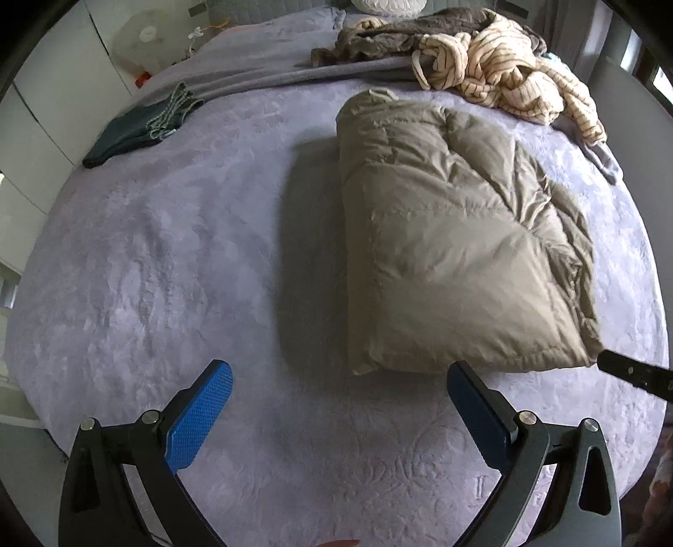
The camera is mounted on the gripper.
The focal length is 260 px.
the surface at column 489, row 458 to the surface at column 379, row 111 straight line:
326 mm
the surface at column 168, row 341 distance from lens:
275 mm
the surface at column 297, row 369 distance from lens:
259 mm
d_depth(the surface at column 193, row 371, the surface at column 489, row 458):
197 mm
